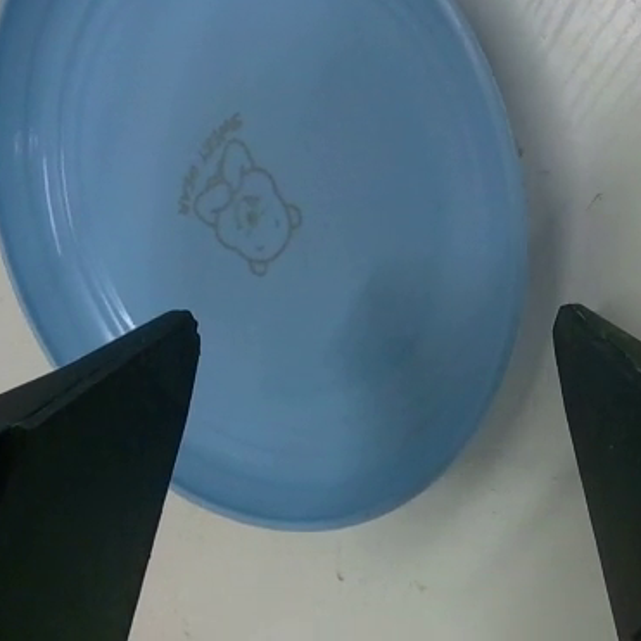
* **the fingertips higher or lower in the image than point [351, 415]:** higher
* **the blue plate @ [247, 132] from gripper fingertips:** 89mm
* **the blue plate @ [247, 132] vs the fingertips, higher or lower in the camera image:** higher
